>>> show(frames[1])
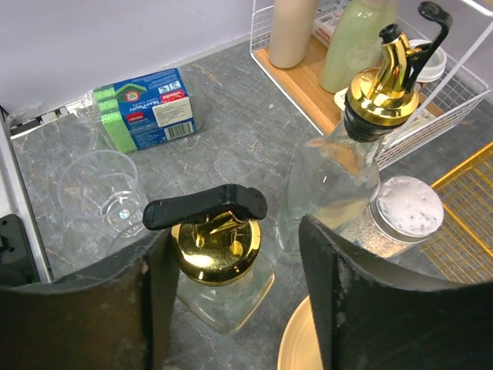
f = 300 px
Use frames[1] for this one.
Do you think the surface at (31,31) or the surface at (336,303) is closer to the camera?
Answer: the surface at (336,303)
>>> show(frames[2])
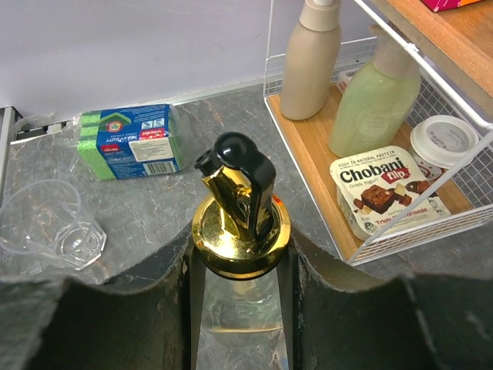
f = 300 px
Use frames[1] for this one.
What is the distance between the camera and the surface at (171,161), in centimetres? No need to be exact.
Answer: 44 cm
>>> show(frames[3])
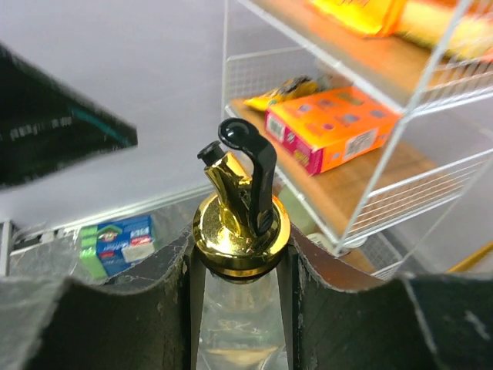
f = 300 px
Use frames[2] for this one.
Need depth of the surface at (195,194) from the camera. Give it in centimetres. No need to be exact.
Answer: 41 cm
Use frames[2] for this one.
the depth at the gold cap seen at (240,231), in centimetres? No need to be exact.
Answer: 10 cm
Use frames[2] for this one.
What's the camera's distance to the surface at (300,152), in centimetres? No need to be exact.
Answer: 44 cm
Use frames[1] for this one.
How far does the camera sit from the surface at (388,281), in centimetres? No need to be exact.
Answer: 7 cm
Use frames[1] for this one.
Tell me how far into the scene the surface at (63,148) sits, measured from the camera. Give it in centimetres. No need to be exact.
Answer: 44 cm
